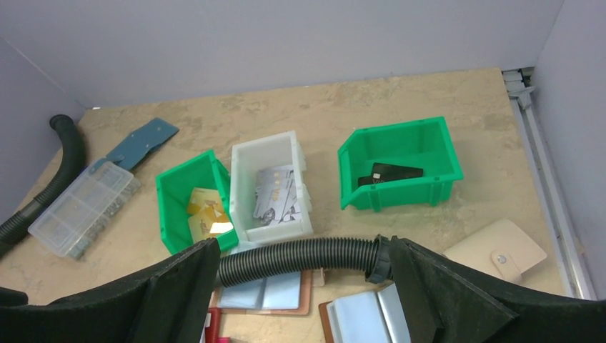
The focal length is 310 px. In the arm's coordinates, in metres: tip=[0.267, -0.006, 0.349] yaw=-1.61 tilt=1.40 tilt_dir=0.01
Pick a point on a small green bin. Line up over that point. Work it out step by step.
Small green bin: at (413, 143)
Going straight down, the gripper lands: below the picture
Error right in the picture ≈ 0.113 m
Error up in the picture ≈ 0.308 m
Picture right, in the arm's axes = (cos(yaw), sin(yaw)) = (cos(-1.61), sin(-1.61)) = (-0.039, -0.999)
Picture up, in the arm's axes = (-sin(yaw), cos(yaw)) = (0.999, -0.039)
Move = error right × picture right + error up × picture up = 0.113 × (-0.039, -0.999) + 0.308 × (0.999, -0.039) = (0.303, -0.125) m
New position = tip + move = (0.267, -0.006) + (0.303, -0.125) = (0.570, -0.131) m
Length of the move = √(0.303² + (-0.125)²) = 0.328 m
Lined up before the move (within 0.02 m)? 0.328 ≥ 0.02, so no
